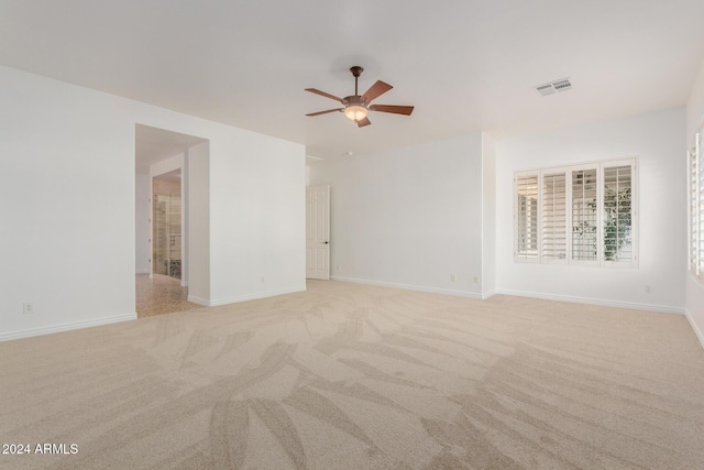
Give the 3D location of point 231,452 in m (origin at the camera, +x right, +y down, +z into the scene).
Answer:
(-0.63, 1.14, 1.81)

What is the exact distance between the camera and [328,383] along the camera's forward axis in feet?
8.64

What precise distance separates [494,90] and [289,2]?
8.93 feet

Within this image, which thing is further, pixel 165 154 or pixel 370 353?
pixel 165 154

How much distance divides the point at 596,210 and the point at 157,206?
30.9ft

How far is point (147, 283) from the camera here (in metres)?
7.71

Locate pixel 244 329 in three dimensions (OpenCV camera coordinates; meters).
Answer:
(-1.26, 1.11, 4.08)

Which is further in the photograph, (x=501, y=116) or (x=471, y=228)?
(x=471, y=228)

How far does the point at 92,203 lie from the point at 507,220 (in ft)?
21.1

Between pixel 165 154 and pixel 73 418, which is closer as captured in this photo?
pixel 73 418

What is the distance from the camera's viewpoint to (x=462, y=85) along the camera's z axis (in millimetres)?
4078

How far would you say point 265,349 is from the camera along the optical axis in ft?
11.1

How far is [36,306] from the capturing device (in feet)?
12.6

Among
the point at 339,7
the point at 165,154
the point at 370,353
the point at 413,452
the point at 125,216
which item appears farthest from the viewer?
the point at 165,154

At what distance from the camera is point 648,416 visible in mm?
2189

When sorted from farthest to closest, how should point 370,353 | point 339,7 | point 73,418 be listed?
point 370,353, point 339,7, point 73,418

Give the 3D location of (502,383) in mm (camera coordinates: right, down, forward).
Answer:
(1149, 1136, 2654)

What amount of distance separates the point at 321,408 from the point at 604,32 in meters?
3.82

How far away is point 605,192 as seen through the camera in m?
5.48

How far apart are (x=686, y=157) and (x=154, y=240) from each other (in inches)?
413

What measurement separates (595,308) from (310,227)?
6020 mm

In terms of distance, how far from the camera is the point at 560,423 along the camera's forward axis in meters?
2.11

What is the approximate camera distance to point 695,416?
2.20 metres
